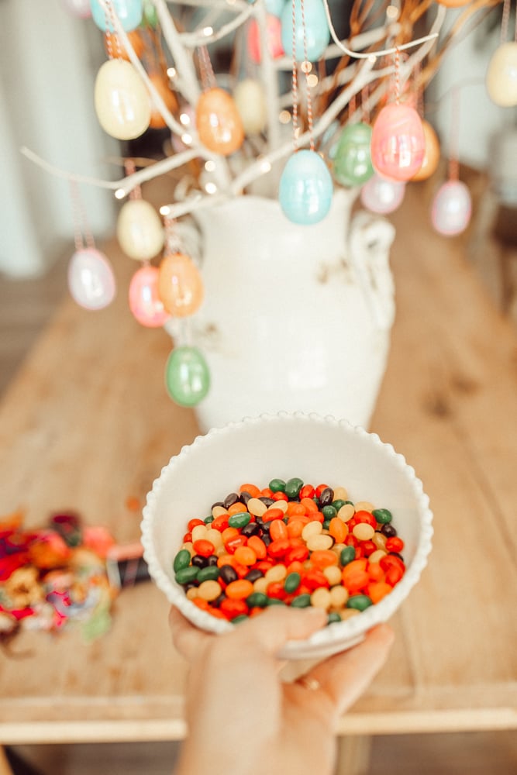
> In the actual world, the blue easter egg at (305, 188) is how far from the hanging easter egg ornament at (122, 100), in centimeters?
14.7 cm
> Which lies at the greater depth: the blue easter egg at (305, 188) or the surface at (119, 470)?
The farther one is the surface at (119, 470).
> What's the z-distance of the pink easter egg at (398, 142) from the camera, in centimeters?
It's 66.3 cm away.
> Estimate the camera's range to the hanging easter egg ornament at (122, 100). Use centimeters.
Roughly 67.0 cm from the viewpoint.
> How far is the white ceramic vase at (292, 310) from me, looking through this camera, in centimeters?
Around 79.6 cm.
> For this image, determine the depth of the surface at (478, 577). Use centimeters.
Estimated at 81.4 cm.
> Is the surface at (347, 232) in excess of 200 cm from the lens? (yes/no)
no
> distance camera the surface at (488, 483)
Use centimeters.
Estimated at 92.7 cm.
